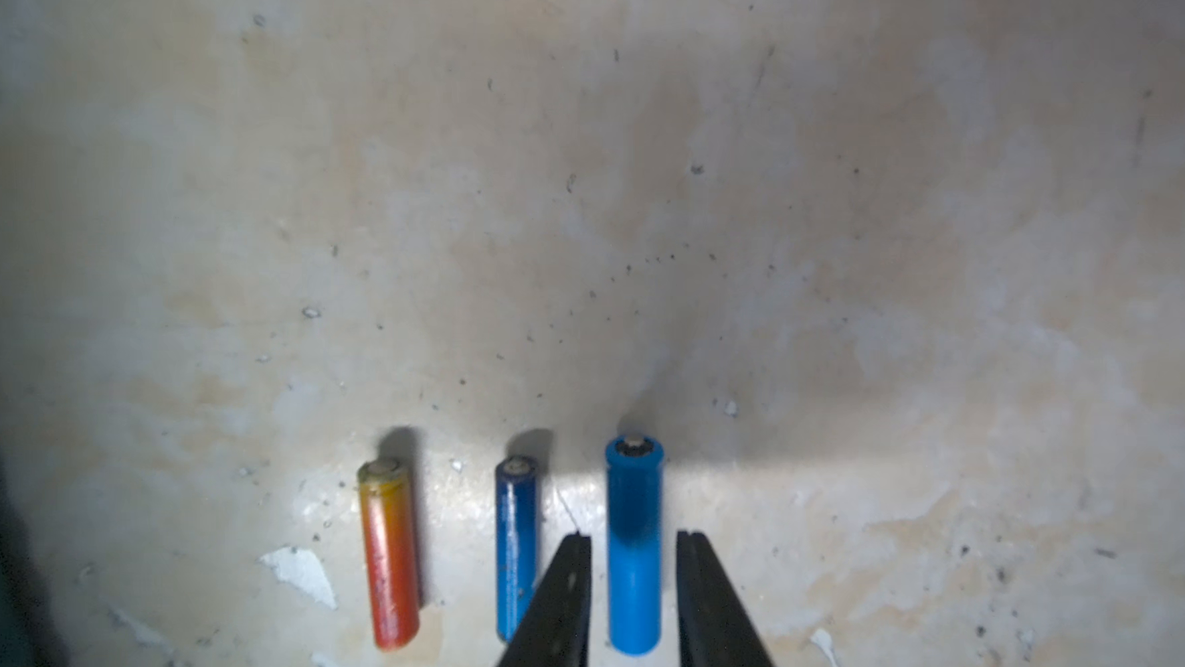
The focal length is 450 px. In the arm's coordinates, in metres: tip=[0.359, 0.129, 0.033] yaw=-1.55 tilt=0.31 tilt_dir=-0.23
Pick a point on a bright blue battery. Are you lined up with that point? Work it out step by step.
Bright blue battery: at (634, 455)
Going straight down, the gripper lands at: (612, 533)
Offset right in the picture ~ 0.005 m
Offset up in the picture ~ 0.017 m
Picture right, in the arm's axes = (cos(yaw), sin(yaw)) = (cos(-1.55), sin(-1.55)) = (0.021, -1.000)
Picture up, in the arm's axes = (-sin(yaw), cos(yaw)) = (1.000, 0.021)
Move = offset right * picture right + offset up * picture up = 0.005 * (0.021, -1.000) + 0.017 * (1.000, 0.021) = (0.017, -0.005) m
Goal = tip + move = (0.359, 0.129) + (0.017, -0.005) = (0.376, 0.124) m
Distance to move = sqrt(0.017**2 + (-0.005)**2) = 0.018 m
Lined up (within 0.02 m)? 0.018 < 0.02, so yes
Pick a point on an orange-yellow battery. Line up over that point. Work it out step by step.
Orange-yellow battery: at (381, 477)
Going straight down, the gripper lands at: (612, 533)
Offset right in the picture ~ -0.052 m
Offset up in the picture ~ 0.014 m
Picture right, in the arm's axes = (cos(yaw), sin(yaw)) = (cos(-1.55), sin(-1.55)) = (0.021, -1.000)
Picture up, in the arm's axes = (-sin(yaw), cos(yaw)) = (1.000, 0.021)
Move = offset right * picture right + offset up * picture up = -0.052 * (0.021, -1.000) + 0.014 * (1.000, 0.021) = (0.013, 0.052) m
Goal = tip + move = (0.359, 0.129) + (0.013, 0.052) = (0.372, 0.181) m
Distance to move = sqrt(0.013**2 + 0.052**2) = 0.054 m
Lined up before moving (within 0.02 m)? 0.054 >= 0.02, so no
